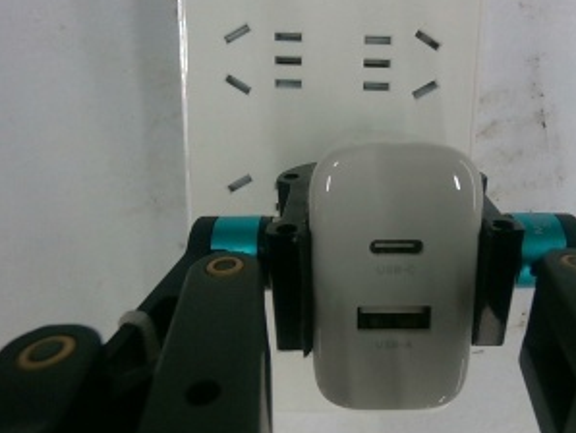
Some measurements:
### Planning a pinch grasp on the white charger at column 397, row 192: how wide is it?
For the white charger at column 397, row 192, the width is 1.3 in.

